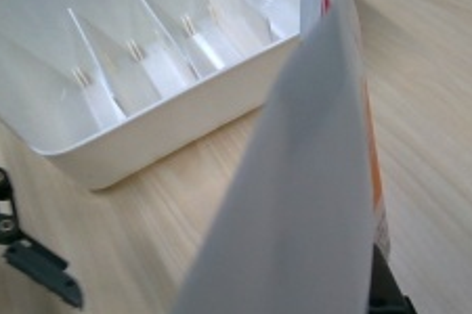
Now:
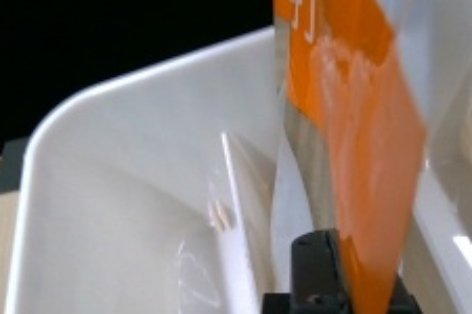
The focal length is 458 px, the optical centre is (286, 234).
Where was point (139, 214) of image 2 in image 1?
[30, 70]
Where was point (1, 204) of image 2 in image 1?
out of view
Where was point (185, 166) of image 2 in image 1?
[52, 40]
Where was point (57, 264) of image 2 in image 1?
out of view
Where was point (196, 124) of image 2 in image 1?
[53, 8]
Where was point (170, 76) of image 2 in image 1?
out of view
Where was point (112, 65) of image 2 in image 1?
out of view
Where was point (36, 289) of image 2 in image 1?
out of view
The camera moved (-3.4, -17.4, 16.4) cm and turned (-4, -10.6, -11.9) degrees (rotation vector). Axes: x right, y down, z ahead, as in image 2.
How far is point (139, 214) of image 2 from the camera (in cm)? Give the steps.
Match in image 1: (30, 70)
Lens distortion: small
Without the rotation = (30, 70) rotated by (4, 10.6, 11.9) degrees = (165, 8)
Shift in y = 8 - 214 = -206 px
Pixels from centre = 8 - 234 = -226 px
Depth = (focal length * move down - pixels from centre * move ahead) / shift = (458 * (-17.4) - (-226) * 16.4) / (-206) = (-7969.2 - (-3706.4)) / (-206) = -4262.8 / (-206) = 20.7 cm
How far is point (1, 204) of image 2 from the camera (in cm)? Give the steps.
Match in image 1: out of view, so can't triangulate
Depth: about 28.2 cm
